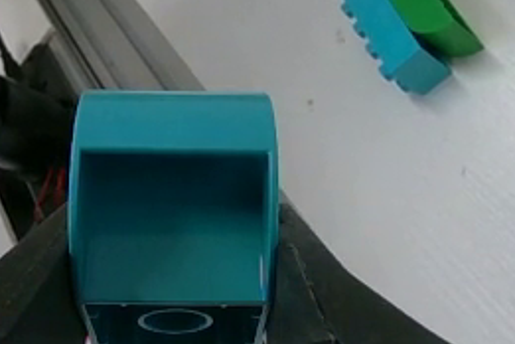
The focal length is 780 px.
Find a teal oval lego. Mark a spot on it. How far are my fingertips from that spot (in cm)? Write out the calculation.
Where the fingertips would meet: at (178, 221), depth ≈ 14.9 cm
Teal oval lego: at (172, 171), depth ≈ 12.4 cm
Forward = object depth − fingertip depth = 12.4 − 14.9 = -2.5 cm
Right of the fingertips ≈ 0.0 cm
Down from the fingertips ≈ -1.1 cm
Straight-line distance = √(forward² + right² + down²) = √((-2.5)² + 0.0² + (-1.1)²) = 2.7 cm
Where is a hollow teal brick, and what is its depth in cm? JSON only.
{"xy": [409, 66], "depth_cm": 36.6}
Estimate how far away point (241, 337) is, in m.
0.136
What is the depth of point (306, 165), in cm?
42.6
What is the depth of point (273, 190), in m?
0.120
